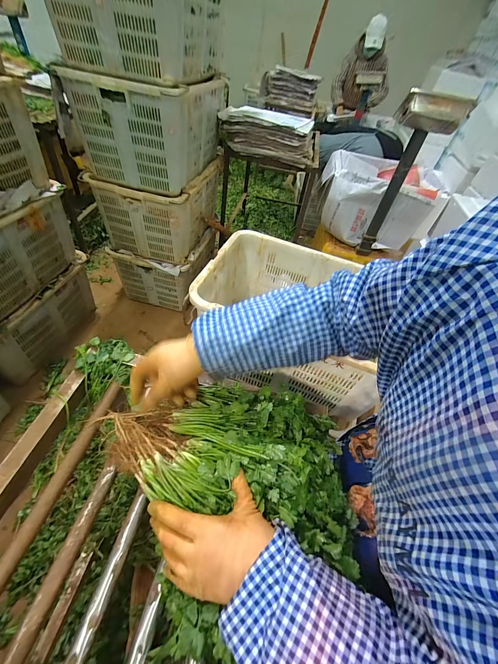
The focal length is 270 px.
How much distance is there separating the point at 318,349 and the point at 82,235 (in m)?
2.16

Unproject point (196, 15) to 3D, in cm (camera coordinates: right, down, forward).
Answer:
(-18.2, -109.9, 93.6)

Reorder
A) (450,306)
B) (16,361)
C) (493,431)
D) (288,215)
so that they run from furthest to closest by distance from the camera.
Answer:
(288,215), (16,361), (450,306), (493,431)

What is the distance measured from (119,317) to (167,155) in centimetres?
93.4

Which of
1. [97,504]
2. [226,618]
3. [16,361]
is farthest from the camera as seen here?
[16,361]

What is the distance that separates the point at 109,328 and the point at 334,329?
4.992 ft

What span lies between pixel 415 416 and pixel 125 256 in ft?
4.96

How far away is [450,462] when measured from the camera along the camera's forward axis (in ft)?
0.56

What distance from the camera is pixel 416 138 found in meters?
1.17

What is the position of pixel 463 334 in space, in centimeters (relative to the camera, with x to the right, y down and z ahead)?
(14.9, 0.1, 18.7)

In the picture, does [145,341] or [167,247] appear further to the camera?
[145,341]

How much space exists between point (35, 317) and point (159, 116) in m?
0.96

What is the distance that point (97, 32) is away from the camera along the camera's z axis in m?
0.82

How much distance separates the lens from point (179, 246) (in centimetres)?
138.3

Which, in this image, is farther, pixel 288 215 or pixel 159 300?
pixel 288 215

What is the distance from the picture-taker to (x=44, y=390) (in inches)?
49.68

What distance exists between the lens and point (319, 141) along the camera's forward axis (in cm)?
209.4

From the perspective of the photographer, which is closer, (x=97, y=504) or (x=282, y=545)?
(x=282, y=545)

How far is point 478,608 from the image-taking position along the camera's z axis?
0.530ft

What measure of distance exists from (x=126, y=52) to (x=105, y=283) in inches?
48.57

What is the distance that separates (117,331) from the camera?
1.59 meters

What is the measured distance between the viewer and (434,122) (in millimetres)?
1094

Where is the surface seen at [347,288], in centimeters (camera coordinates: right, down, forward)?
(12.1, -5.3, 33.1)
